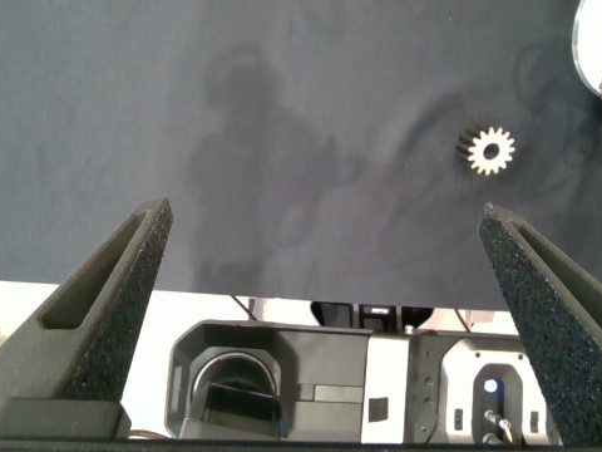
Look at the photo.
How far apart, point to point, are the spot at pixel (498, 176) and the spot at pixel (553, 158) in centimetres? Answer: 5.5
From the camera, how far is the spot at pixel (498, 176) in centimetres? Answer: 39.4
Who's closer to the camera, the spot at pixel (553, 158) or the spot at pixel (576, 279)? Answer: spot at pixel (576, 279)
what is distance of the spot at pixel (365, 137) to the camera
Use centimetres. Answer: 36.9
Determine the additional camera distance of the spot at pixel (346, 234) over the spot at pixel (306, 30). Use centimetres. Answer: 6.9
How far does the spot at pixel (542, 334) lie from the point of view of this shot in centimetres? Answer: 9.4
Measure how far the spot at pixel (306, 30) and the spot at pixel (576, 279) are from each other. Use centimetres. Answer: 30.0
